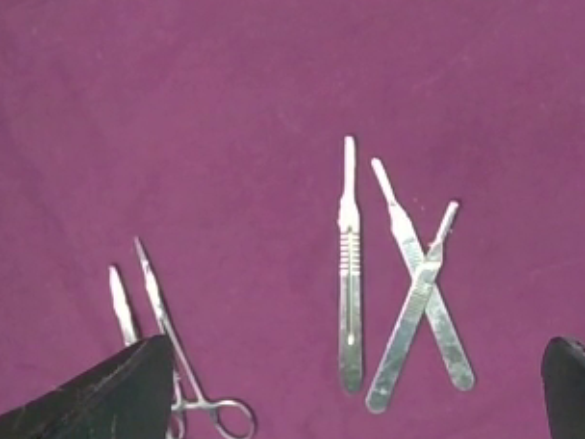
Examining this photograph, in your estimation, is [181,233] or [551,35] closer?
[551,35]

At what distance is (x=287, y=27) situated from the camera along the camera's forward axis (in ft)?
1.06

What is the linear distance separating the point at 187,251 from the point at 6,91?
0.366 feet

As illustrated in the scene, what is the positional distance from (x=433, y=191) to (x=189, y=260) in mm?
127

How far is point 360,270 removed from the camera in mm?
356

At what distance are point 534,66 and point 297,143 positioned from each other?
106 mm

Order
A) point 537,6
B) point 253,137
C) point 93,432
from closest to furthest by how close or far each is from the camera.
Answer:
point 93,432, point 537,6, point 253,137

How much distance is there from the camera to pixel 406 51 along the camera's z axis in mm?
312

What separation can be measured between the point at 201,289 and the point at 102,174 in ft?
0.24

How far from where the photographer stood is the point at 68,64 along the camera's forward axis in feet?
1.17

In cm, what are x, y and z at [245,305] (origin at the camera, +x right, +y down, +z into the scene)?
(-2.3, 4.3, 38.1)

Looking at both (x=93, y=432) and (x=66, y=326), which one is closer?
(x=93, y=432)

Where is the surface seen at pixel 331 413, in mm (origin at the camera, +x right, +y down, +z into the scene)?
(21, 102, 393)

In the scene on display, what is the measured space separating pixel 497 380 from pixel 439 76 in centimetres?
15.0

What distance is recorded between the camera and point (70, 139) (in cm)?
37.1

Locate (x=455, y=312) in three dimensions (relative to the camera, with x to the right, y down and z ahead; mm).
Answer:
(77, 44, 351)

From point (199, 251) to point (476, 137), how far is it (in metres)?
0.14

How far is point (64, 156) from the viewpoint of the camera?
376 millimetres

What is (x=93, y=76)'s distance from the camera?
0.35 metres

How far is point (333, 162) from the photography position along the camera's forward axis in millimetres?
339

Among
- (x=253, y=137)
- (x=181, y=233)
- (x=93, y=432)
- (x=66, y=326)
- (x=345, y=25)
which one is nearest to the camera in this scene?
(x=93, y=432)

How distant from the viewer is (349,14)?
0.31 meters
